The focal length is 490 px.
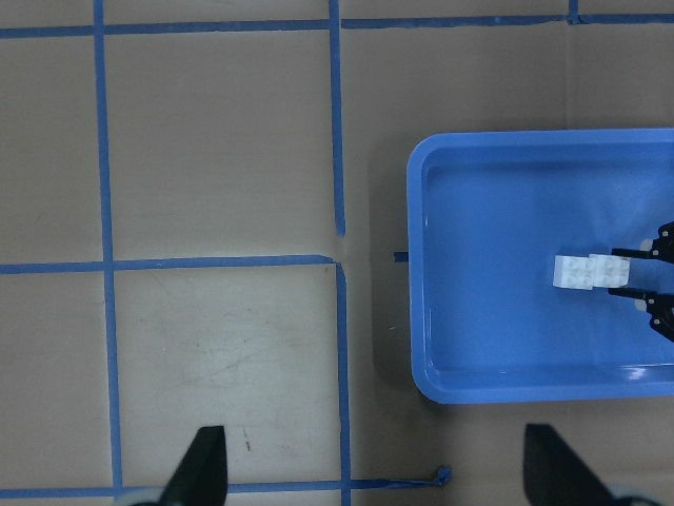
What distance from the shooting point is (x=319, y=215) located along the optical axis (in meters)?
0.507

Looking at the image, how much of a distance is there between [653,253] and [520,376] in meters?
0.176

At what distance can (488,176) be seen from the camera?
1.656 ft

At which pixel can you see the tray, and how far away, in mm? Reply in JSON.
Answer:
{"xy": [474, 316], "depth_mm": 510}

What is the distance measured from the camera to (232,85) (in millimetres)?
502

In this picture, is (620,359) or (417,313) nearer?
(417,313)

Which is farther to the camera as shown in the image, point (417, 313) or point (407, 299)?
point (407, 299)

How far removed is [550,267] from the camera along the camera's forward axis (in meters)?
0.509

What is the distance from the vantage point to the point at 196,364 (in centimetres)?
51.1

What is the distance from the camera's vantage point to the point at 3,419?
0.511 m

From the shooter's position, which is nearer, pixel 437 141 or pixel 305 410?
pixel 437 141

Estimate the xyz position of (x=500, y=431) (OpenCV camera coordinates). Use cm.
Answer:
(17.0, 18.7, 51.6)

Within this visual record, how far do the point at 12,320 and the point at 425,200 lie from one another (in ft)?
1.471

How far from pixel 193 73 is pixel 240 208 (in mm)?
146

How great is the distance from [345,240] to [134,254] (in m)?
0.220

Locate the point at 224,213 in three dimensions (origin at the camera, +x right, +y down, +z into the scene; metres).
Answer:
(-0.119, -0.043, 0.506)

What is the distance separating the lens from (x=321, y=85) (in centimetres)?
50.2

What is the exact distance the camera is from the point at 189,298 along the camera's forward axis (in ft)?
1.668
